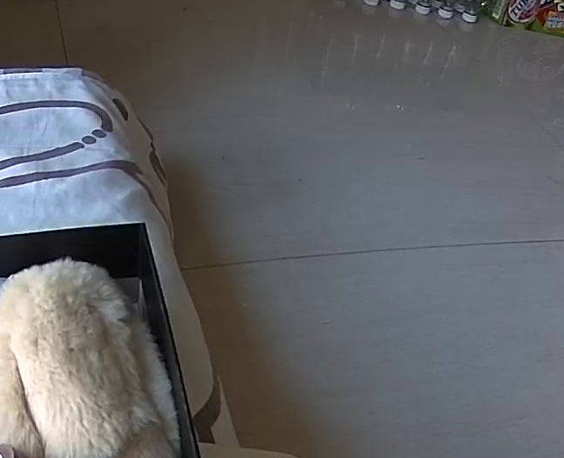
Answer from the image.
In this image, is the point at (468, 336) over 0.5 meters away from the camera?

yep

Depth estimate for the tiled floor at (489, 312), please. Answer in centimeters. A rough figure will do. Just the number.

75

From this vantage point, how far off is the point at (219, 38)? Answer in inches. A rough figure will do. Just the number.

46

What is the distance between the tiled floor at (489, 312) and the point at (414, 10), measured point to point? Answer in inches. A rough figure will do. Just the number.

36

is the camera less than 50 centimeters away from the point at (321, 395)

nope

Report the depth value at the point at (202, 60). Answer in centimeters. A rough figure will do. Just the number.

108

